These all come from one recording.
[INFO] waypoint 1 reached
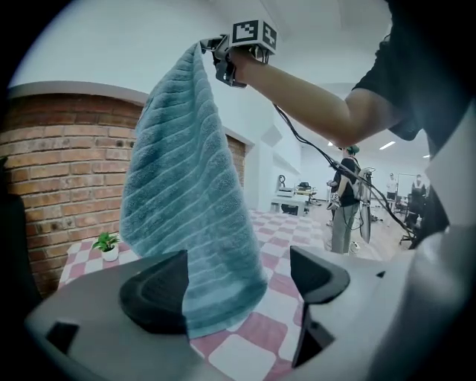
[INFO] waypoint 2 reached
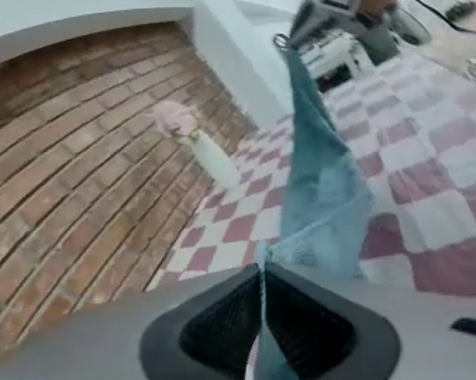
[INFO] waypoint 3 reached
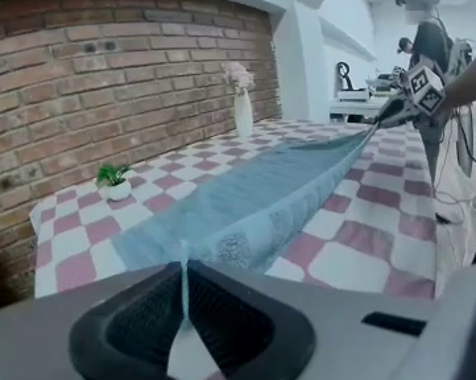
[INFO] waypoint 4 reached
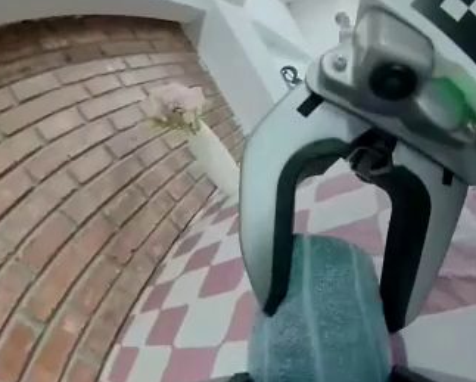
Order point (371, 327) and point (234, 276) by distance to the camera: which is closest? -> point (371, 327)
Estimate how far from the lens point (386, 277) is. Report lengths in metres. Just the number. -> 0.103
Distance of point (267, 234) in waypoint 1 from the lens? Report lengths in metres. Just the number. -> 0.542
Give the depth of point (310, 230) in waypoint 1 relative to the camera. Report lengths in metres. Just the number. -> 0.561
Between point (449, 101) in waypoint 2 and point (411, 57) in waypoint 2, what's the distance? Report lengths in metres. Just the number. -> 0.360
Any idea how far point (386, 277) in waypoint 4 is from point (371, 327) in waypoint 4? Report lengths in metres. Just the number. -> 0.045
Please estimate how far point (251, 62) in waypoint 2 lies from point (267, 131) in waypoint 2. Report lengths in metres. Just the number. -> 0.415
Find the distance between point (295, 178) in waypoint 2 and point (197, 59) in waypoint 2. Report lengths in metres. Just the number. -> 0.920
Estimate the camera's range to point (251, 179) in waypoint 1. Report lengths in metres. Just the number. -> 1.288
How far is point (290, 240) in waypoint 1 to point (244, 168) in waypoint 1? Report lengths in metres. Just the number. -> 1.010
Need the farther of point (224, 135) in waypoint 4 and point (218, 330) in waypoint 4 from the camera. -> point (224, 135) in waypoint 4
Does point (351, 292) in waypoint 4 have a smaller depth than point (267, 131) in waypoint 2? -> Yes.
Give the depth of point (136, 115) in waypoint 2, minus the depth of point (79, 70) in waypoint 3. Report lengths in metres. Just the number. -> 0.221
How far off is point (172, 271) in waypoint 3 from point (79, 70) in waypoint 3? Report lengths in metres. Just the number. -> 0.699
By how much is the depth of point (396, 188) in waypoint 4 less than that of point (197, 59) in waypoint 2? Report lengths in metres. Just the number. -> 0.857
